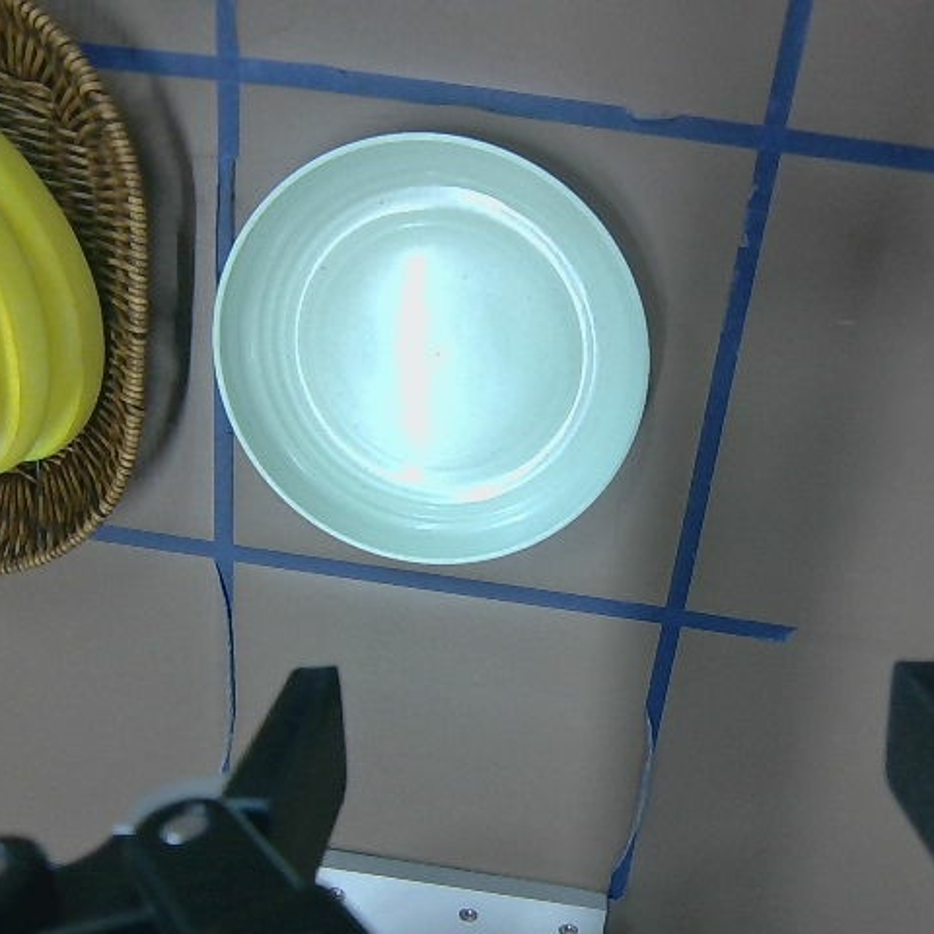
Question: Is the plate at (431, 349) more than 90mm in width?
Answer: Yes.

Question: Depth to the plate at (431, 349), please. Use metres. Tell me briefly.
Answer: Measured from the camera, the plate at (431, 349) is 0.422m away.

